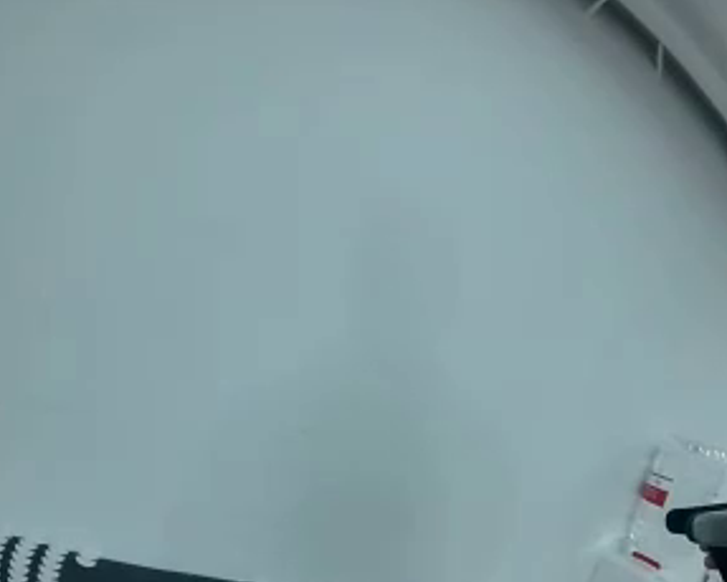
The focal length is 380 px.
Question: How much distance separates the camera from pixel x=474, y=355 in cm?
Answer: Approx. 93.8cm

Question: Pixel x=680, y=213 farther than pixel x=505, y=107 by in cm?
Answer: Approx. 24.3cm

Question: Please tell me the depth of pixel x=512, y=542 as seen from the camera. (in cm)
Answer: Approx. 88.4cm

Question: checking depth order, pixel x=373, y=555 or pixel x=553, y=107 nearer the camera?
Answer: Pixel x=373, y=555

